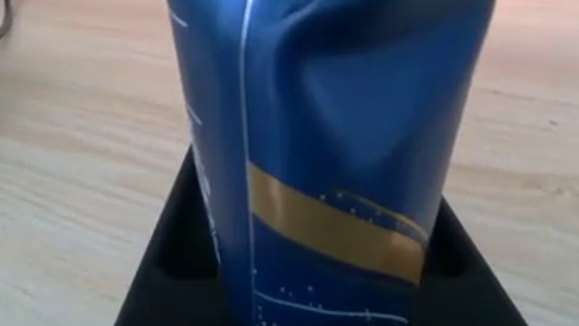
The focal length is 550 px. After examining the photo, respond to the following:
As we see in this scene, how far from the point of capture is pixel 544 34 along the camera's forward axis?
0.348 meters

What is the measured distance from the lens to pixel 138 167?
0.894 ft

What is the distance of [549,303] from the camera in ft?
0.660

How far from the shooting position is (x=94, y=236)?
235mm

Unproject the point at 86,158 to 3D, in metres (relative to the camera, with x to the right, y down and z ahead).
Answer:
(-0.106, -0.002, 0.281)

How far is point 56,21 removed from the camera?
0.421m

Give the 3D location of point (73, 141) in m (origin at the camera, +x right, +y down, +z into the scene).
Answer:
(-0.118, -0.011, 0.292)

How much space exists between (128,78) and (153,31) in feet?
0.214

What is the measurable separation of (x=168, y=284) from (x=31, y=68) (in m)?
0.336

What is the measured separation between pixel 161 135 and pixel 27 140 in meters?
0.075

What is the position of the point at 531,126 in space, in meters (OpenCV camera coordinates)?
(0.121, -0.018, 0.284)

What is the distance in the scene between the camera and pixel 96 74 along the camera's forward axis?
0.352 meters

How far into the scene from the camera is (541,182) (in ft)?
0.825

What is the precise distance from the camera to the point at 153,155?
0.919 ft

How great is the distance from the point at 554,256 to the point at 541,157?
0.205 feet

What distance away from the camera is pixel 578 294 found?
8.03 inches

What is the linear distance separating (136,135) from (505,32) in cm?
23.8

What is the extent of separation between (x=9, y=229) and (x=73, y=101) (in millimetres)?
110
